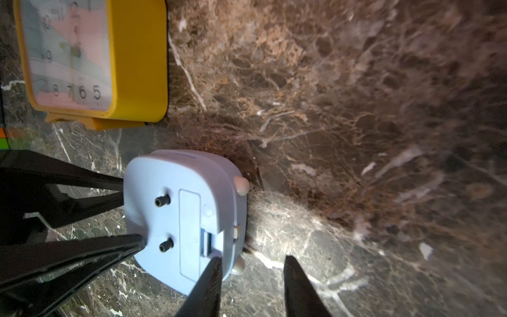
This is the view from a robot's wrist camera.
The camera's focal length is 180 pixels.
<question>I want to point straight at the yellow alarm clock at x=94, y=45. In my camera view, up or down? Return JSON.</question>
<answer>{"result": "up"}</answer>
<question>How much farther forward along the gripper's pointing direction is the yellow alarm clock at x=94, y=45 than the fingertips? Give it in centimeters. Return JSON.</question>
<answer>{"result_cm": 10.1}</answer>
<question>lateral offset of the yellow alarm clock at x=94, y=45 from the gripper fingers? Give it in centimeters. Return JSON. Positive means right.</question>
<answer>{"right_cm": -12.6}</answer>
